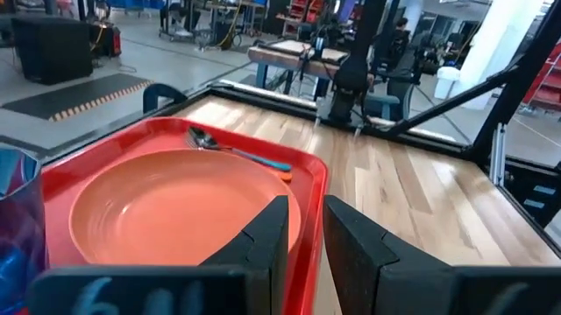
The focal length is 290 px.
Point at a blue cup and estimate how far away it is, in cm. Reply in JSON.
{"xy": [24, 256], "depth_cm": 21.3}
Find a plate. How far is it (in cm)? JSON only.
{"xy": [162, 209], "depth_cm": 35.4}
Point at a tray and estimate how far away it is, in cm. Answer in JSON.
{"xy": [156, 135], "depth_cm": 52.6}
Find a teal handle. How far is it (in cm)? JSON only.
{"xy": [281, 166], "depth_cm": 50.2}
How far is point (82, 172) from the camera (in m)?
0.388
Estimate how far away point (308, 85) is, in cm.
273.0
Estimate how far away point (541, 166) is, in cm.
72.6
